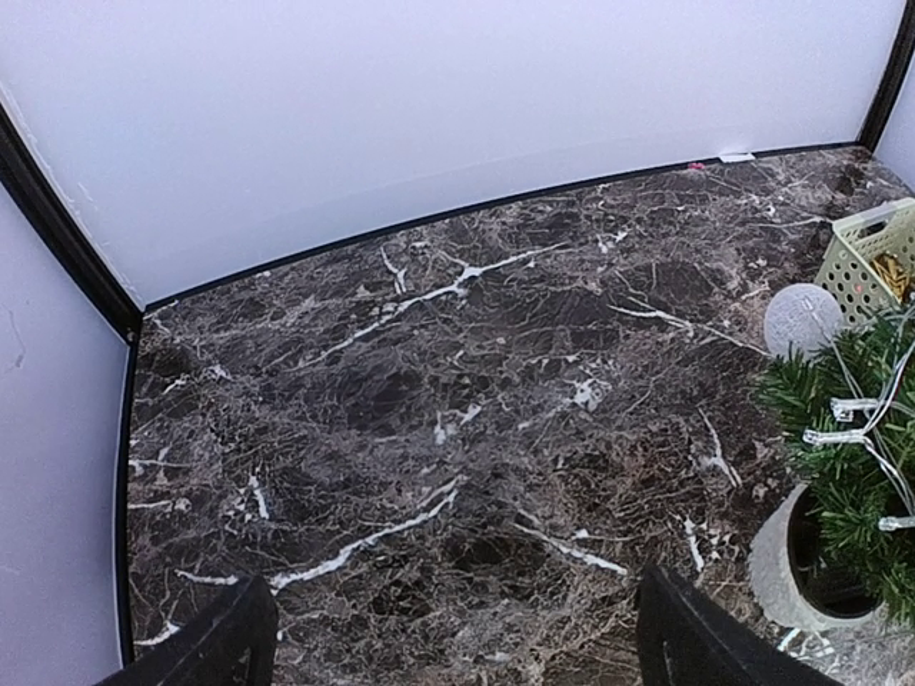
Query: Numbering them 1 and 2 from the right in this photo, which gets number 1, the white ball or the marble?
Result: The white ball.
Query: Measuring horizontal pixel position from the image's left edge, is the white ball farther from that edge than the marble?
Result: Yes.
